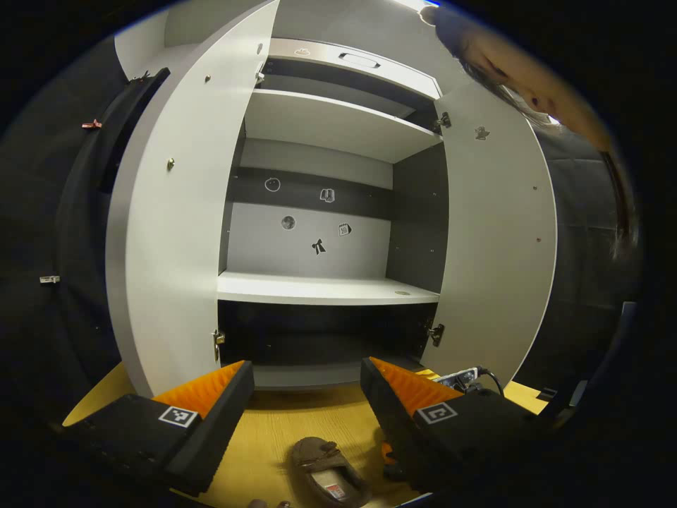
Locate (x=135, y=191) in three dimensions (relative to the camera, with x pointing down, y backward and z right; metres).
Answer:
(-0.038, -0.075, -0.100)

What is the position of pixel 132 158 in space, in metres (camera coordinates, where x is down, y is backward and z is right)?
(-0.060, -0.070, -0.104)

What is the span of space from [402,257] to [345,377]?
412 millimetres

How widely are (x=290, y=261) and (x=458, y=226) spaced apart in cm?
45.2

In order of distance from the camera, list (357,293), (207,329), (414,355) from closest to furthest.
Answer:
(207,329)
(357,293)
(414,355)

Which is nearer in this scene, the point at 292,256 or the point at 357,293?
the point at 357,293

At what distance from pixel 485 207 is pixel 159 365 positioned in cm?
52.6

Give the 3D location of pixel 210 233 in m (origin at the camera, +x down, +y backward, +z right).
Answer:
(-0.030, -0.251, -0.160)

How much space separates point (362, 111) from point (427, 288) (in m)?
0.492

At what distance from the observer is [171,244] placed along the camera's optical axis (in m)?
0.134

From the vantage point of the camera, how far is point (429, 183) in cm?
54.1

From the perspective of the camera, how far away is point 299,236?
631mm

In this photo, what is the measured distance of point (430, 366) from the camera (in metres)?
0.446

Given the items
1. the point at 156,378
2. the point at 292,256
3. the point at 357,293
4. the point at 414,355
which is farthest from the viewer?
the point at 292,256

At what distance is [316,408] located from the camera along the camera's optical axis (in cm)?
40.3

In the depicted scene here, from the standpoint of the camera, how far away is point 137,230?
0.274ft

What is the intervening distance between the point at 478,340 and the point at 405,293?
0.670ft

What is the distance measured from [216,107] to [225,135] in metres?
0.076

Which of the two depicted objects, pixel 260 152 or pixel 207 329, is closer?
pixel 207 329

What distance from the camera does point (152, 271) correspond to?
0.106m

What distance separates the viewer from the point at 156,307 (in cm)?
11.1

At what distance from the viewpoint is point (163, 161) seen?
96mm

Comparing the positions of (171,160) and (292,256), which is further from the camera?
(292,256)
